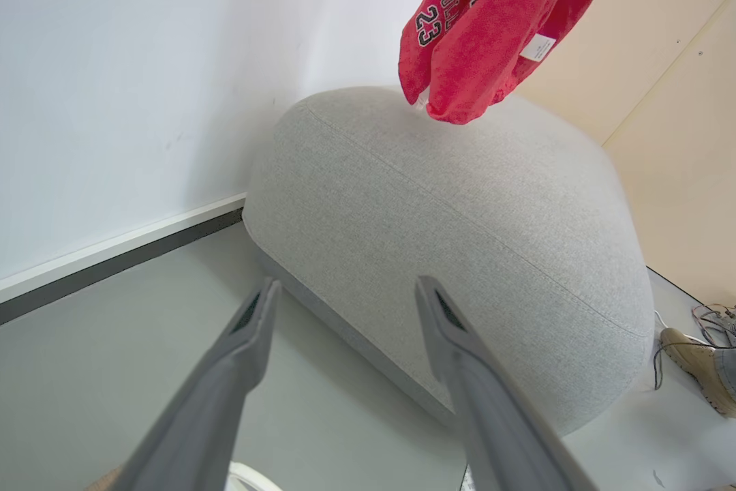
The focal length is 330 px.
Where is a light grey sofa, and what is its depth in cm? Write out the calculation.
Position in the image: (447, 225)
Edge pixels: (302, 100), (635, 383)
Span in the image = √((635 - 302)² + (383 - 100)²) = 437 px
Real span ≈ 52.8 cm
Depth = focal length · real span / span in the image = 330 · 52.8 / 437 = 39.9 cm
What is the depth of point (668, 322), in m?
1.14
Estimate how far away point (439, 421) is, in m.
0.54
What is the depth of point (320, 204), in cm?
43.4
